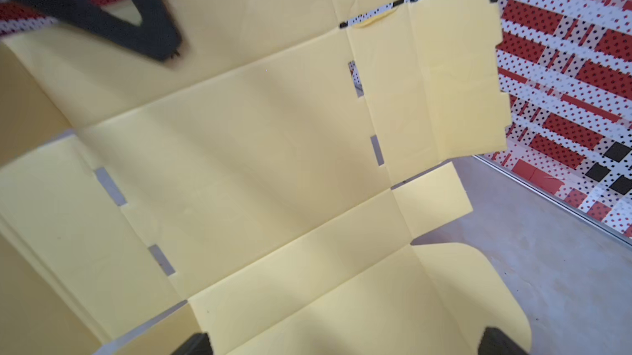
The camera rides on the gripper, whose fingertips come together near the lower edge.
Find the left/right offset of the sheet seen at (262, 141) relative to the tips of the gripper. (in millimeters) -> Left 43 mm
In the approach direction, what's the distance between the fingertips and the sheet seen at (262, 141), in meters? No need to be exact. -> Roughly 0.09 m
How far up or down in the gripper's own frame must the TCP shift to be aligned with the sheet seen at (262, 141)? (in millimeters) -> Up 40 mm
